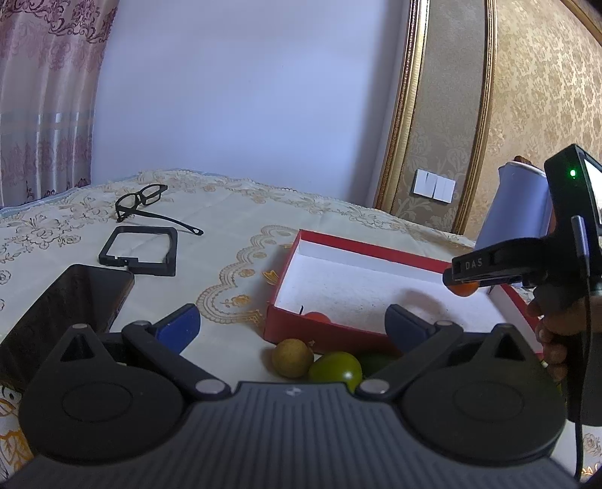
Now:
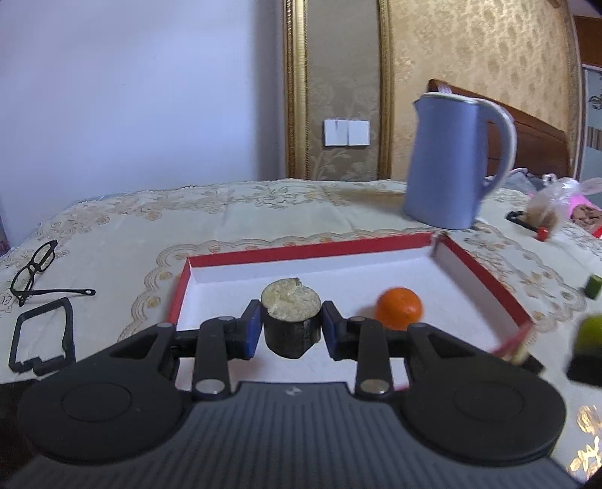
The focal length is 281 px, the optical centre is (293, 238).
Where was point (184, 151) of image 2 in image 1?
[287, 159]
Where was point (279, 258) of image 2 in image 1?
[372, 254]
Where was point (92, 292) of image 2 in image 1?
[200, 232]
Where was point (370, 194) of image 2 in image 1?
[445, 241]
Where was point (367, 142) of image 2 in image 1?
[449, 200]
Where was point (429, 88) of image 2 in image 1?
[514, 161]
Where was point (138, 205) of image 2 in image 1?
[242, 188]
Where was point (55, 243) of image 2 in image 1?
[164, 187]
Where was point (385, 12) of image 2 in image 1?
[488, 83]
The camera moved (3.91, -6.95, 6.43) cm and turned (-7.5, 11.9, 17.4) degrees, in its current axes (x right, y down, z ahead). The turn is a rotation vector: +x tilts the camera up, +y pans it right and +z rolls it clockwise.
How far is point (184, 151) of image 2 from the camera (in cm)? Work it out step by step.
Match in image 1: (287, 159)
Lens distortion: too large to triangulate
Depth by eye ~ 86.1 cm
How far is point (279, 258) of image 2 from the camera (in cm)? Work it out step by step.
Match in image 1: (372, 254)
Lens distortion: small
Without the rotation = (372, 254) rotated by (7.5, -11.9, -17.4) degrees = (308, 203)
Shift in y = 203 - 258 = -55 px
Pixels from centre = 203 - 238 = -35 px
Depth = (focal length * move down - pixels from centre * move ahead) / shift = (281 * (-6.95) - (-35) * 6.43) / (-55) = (-1952.95 - (-225.05)) / (-55) = -1727.9 / (-55) = 31.4 cm
